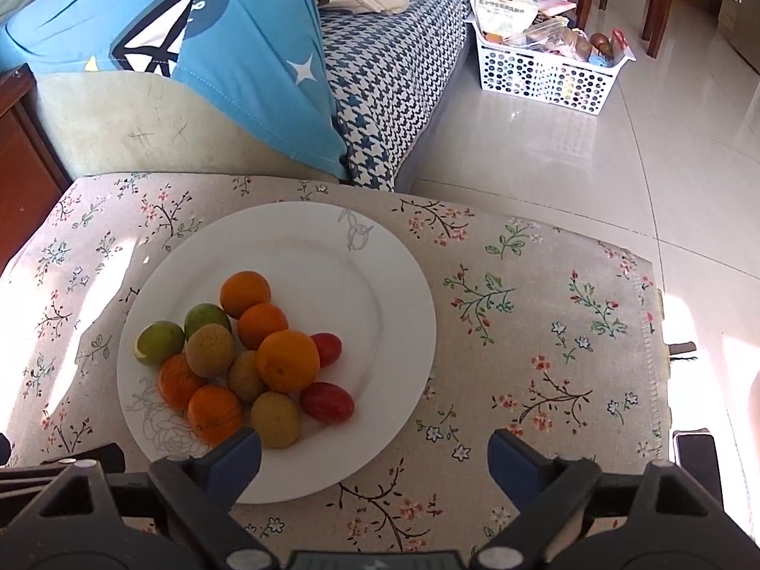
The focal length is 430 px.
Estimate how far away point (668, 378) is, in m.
0.233
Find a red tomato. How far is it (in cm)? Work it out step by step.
Location: (327, 403)
Edges: (302, 390), (351, 415)
Size in the image = √((351 − 302)² + (415 − 390)²) = 55 px
Real size ≈ 2.9 cm
Distance from the camera = focal length × real size / size in the image = 430 × 2.9 / 55 = 22.7 cm
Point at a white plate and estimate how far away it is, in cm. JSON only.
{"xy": [337, 271], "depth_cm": 27.2}
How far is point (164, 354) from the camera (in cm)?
23.2
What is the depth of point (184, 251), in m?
0.285
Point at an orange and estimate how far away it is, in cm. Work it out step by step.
Location: (286, 356)
Edges: (256, 367), (318, 355)
Size in the image = √((318 − 256)² + (367 − 355)²) = 63 px
Real size ≈ 3.3 cm
Distance from the camera = focal length × real size / size in the image = 430 × 3.3 / 63 = 22.5 cm
